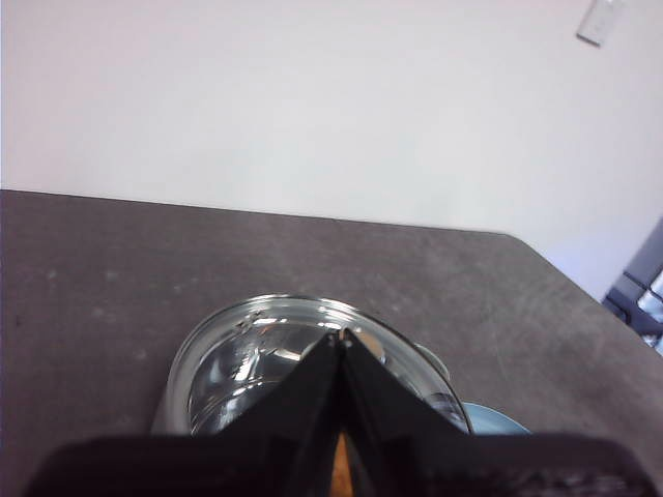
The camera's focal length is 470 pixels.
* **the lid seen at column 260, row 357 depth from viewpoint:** 400 millimeters
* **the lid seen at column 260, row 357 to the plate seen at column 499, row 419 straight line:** 348 millimeters
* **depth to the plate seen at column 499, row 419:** 588 millimeters
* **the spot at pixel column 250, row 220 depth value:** 844 millimeters
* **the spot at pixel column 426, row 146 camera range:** 966 millimeters
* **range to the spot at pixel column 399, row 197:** 1020 millimeters
